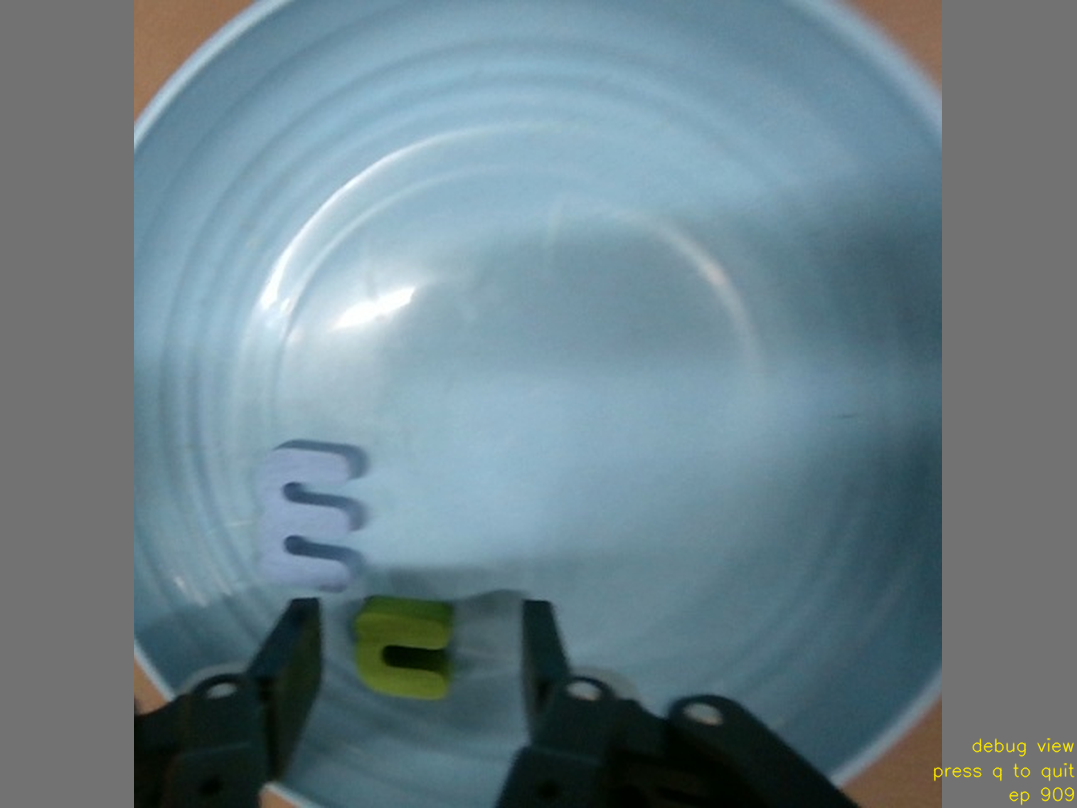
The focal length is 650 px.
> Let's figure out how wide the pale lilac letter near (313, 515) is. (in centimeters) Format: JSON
{"estimate_cm": 2.6}
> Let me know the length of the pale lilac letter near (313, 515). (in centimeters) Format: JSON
{"estimate_cm": 3.7}
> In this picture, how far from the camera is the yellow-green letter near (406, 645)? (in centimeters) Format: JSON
{"estimate_cm": 16.7}
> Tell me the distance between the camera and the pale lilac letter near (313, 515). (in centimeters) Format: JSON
{"estimate_cm": 15.9}
